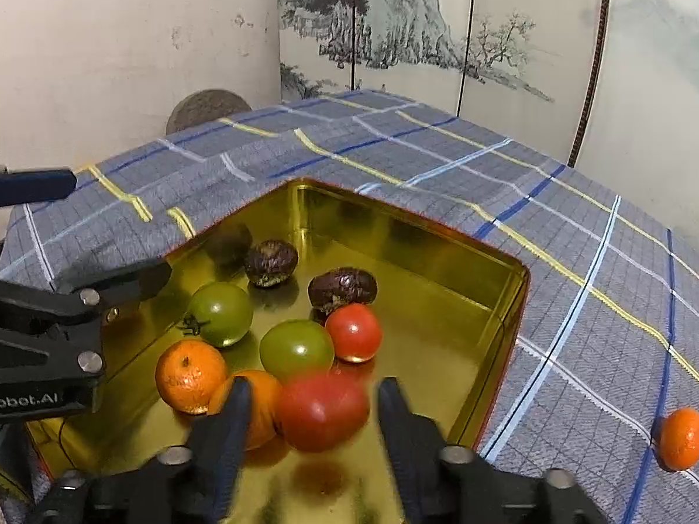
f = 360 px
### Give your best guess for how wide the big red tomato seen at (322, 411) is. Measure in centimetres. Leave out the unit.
3.0

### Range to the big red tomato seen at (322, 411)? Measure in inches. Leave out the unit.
4.1

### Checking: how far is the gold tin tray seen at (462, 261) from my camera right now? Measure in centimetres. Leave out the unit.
21.4

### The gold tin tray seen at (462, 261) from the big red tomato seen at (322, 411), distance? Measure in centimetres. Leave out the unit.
15.4

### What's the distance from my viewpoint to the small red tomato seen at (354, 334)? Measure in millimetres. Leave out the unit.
182

